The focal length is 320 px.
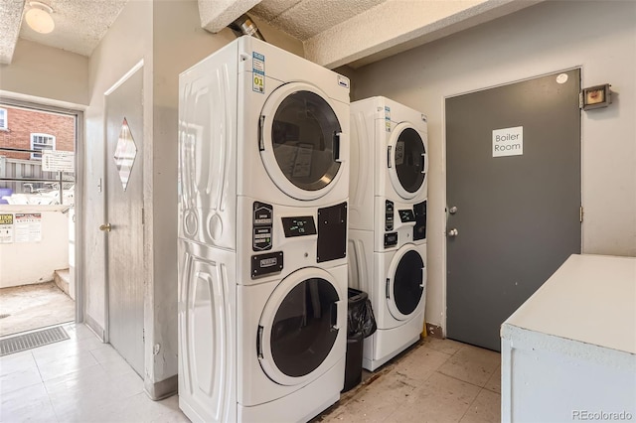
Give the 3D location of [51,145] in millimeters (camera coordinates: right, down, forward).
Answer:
(-3834, -950, 4605)

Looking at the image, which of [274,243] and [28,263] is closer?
[274,243]

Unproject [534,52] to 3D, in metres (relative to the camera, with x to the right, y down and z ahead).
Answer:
(1.59, -1.17, 2.36)

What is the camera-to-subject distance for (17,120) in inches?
180

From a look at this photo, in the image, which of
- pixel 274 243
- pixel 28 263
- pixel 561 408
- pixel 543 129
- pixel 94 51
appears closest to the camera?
pixel 561 408

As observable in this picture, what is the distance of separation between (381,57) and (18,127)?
16.9ft

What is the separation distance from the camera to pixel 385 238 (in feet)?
7.47

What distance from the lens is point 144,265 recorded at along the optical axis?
2029 mm

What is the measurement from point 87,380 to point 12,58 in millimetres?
2526

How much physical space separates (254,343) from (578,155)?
7.92ft

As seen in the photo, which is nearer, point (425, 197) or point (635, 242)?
point (635, 242)

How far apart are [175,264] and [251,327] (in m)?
0.87

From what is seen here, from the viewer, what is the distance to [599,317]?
0.90m

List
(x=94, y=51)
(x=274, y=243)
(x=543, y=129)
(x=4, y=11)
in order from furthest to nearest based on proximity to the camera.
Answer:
(x=94, y=51), (x=543, y=129), (x=4, y=11), (x=274, y=243)

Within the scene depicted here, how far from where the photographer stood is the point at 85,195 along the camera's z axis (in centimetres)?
310

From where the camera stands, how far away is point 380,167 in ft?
7.40

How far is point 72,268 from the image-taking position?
3.56 m

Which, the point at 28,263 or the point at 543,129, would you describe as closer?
the point at 543,129

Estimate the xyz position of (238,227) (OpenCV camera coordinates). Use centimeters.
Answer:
(-35, 7, 139)

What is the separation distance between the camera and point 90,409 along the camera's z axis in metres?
1.85

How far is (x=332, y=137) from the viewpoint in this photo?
175cm

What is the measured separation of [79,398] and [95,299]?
1154 millimetres

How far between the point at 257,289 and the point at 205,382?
2.08 feet
